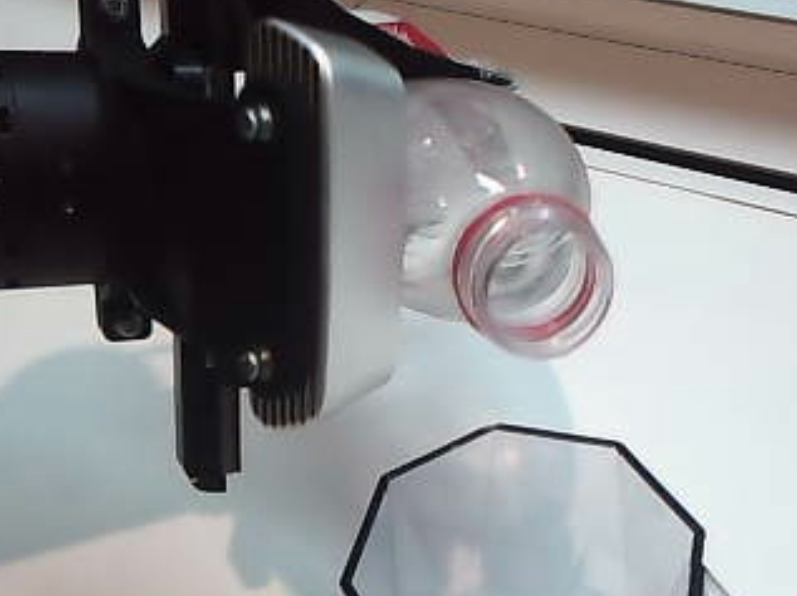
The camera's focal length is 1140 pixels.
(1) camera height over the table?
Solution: It's 12.4 inches up.
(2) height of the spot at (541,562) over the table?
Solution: It's 2.2 inches up.
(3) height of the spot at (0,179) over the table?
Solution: It's 6.7 inches up.
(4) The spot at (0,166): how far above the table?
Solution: It's 6.8 inches up.
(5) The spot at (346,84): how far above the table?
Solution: Its height is 8.2 inches.
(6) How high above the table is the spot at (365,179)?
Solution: It's 7.6 inches up.
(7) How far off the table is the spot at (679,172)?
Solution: Its height is 0.0 inches.
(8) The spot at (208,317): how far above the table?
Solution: Its height is 6.3 inches.
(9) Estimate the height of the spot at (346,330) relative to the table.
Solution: Its height is 6.6 inches.
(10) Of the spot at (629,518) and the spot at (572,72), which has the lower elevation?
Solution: It's the spot at (572,72).
